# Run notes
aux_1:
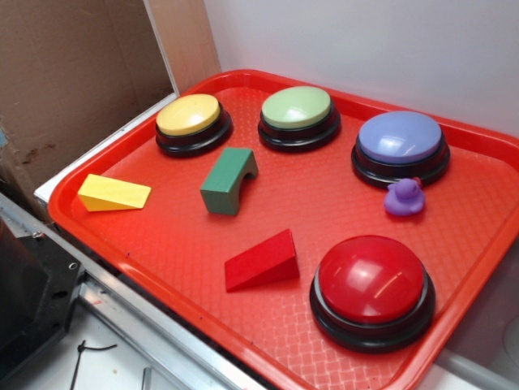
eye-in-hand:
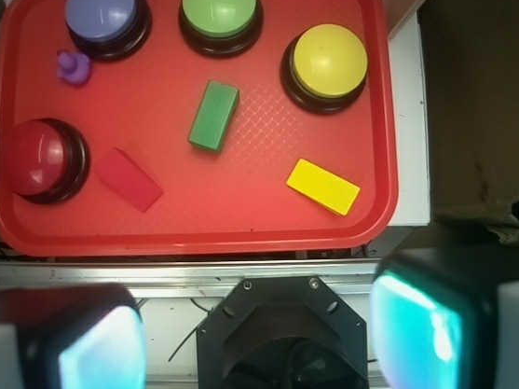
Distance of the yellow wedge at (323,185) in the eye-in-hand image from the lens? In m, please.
0.297 m

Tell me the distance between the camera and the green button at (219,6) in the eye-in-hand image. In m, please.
0.281 m

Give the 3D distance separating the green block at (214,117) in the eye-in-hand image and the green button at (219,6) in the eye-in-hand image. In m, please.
0.106 m

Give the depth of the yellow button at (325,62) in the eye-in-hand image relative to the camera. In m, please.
0.281 m

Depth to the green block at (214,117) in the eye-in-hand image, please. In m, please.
0.283 m

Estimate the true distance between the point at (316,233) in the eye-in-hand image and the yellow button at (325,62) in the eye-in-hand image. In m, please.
0.162 m

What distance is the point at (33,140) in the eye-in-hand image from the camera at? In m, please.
0.264 m

